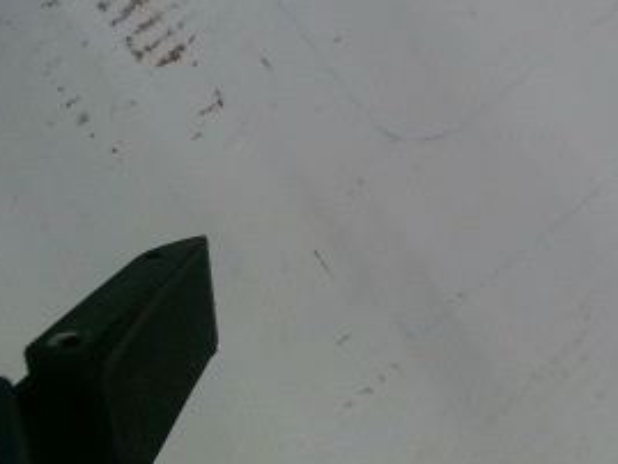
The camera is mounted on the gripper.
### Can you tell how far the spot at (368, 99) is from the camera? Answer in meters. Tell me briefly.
Around 0.257 metres.

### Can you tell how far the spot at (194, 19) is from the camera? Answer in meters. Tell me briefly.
Around 0.267 metres.

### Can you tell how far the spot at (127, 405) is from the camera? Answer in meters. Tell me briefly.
Around 0.070 metres.

